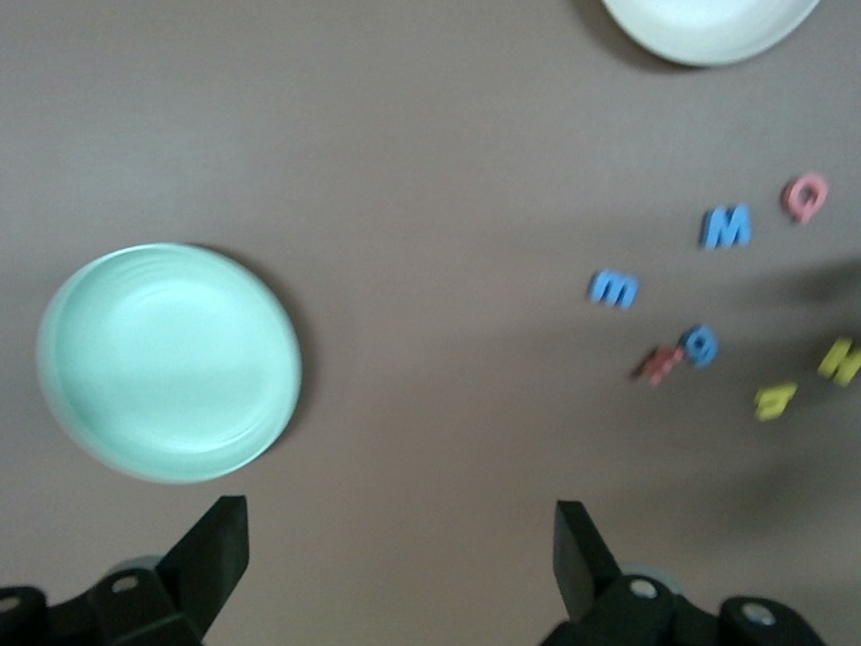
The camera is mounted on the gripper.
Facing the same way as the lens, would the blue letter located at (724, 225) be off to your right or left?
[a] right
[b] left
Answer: [a] right
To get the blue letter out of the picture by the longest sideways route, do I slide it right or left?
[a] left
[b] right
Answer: [a] left
